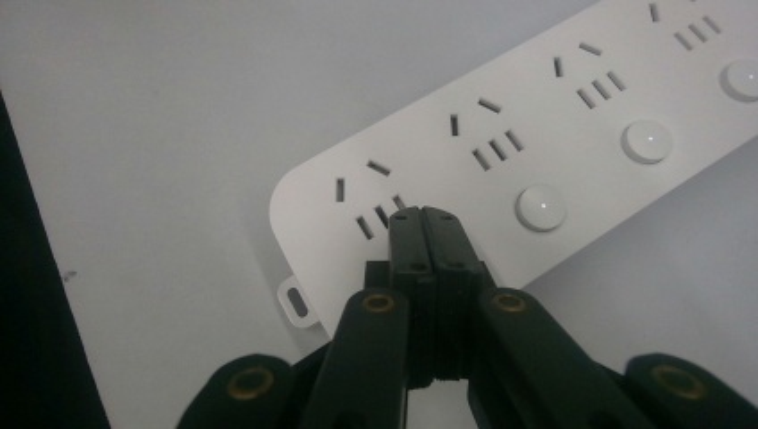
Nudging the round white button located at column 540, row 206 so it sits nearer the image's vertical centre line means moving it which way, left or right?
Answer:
left
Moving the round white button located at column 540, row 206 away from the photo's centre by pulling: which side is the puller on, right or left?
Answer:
right
